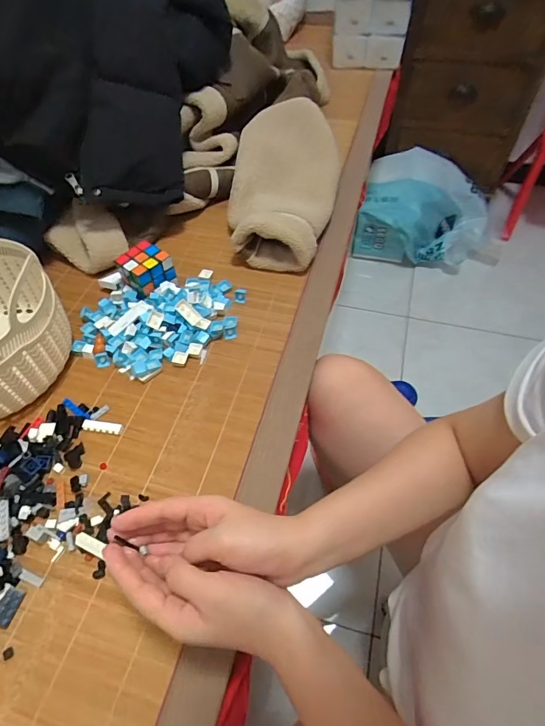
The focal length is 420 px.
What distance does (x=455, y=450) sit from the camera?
1.264 feet

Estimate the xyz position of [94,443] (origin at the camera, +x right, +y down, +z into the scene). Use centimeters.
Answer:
(-21.2, 9.6, 49.4)

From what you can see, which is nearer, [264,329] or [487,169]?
[264,329]

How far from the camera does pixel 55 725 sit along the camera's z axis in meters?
0.34

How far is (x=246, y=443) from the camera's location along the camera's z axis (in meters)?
0.49

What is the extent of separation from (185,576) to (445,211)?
1393mm

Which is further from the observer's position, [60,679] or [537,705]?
[60,679]

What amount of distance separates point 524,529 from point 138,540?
0.29 m

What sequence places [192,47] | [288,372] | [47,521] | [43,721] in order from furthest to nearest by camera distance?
[192,47], [288,372], [47,521], [43,721]

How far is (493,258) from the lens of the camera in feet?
4.52

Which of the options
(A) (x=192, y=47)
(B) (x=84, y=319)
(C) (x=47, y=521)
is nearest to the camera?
(C) (x=47, y=521)

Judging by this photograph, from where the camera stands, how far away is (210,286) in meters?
0.63

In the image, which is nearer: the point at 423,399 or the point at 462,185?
the point at 423,399

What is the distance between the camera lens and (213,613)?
0.931 feet

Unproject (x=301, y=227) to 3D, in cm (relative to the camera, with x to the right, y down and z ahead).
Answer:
(4.5, -20.8, 63.7)

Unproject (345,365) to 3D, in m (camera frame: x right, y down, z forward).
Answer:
(0.098, 0.003, 0.560)

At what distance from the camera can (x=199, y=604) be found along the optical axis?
0.29 meters

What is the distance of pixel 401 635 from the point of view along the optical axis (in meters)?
0.45

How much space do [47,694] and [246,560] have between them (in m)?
0.23

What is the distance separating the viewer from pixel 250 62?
33.69 inches

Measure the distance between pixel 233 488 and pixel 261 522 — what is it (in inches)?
5.30

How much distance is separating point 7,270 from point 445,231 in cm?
135.9

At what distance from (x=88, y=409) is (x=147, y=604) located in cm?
27.9
